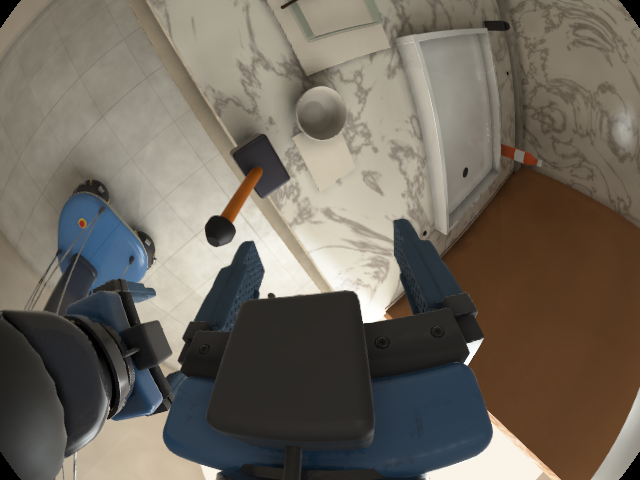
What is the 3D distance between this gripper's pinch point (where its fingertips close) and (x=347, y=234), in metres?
0.42

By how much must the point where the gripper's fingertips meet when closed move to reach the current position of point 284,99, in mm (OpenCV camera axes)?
(-66, -252, 194)

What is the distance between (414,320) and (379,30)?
55.9 cm

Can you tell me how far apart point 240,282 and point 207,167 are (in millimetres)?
1214

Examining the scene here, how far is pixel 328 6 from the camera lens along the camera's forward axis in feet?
0.91

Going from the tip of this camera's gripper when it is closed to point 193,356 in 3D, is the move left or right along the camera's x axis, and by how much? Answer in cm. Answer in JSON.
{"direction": "left", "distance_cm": 4.8}

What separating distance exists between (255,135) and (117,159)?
1.10 m

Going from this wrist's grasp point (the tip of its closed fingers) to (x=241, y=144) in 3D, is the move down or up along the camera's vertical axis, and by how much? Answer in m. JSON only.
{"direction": "up", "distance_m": 0.152}

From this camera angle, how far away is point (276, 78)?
12.85 inches

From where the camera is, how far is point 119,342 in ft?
0.32

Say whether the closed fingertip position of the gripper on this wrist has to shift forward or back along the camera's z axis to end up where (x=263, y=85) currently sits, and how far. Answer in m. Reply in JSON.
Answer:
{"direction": "forward", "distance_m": 0.165}

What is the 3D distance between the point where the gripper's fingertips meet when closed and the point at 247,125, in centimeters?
30.1

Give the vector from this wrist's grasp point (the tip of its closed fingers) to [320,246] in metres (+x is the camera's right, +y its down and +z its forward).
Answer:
(-0.002, 0.010, 0.389)

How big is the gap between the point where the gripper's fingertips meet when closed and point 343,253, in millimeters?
443

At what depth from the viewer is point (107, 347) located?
8.1cm

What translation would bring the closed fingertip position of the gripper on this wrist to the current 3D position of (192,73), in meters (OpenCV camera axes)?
(-0.204, -0.267, 0.100)

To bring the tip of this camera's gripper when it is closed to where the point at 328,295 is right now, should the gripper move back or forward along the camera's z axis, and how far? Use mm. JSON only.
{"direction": "back", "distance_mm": 104}

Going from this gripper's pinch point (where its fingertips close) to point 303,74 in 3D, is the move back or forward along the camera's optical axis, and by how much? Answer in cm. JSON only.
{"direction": "forward", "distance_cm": 18.5}

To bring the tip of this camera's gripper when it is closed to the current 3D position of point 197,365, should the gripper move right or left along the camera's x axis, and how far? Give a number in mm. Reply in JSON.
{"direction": "left", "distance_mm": 45}

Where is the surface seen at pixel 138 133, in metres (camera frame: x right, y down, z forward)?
(-0.920, -0.540, 0.829)
